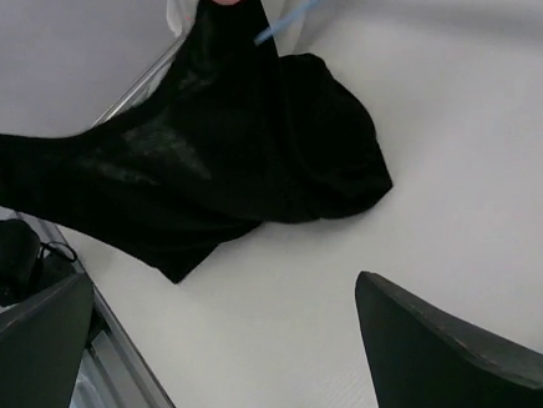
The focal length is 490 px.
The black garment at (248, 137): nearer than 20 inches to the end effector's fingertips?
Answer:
Yes
